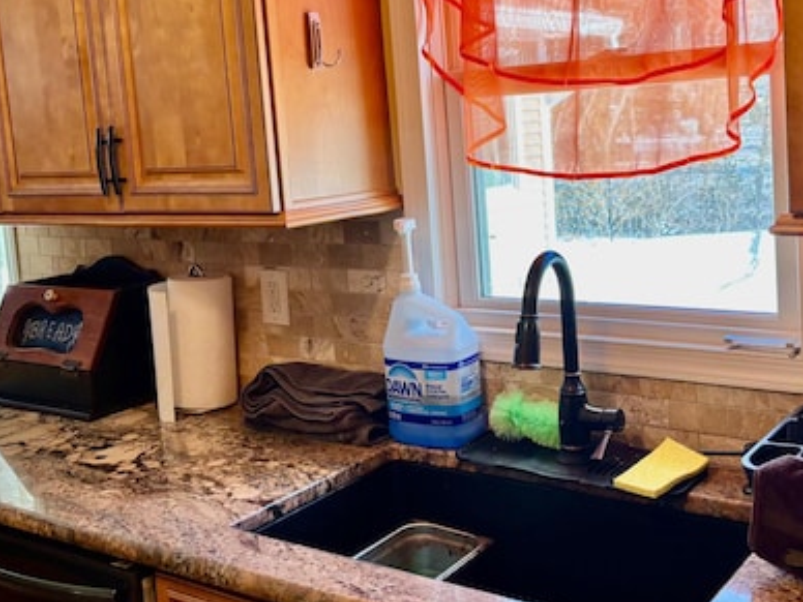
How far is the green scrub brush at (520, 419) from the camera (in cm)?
171.1
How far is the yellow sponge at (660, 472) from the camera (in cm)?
151.2
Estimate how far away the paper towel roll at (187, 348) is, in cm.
205.3
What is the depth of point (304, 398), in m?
1.875
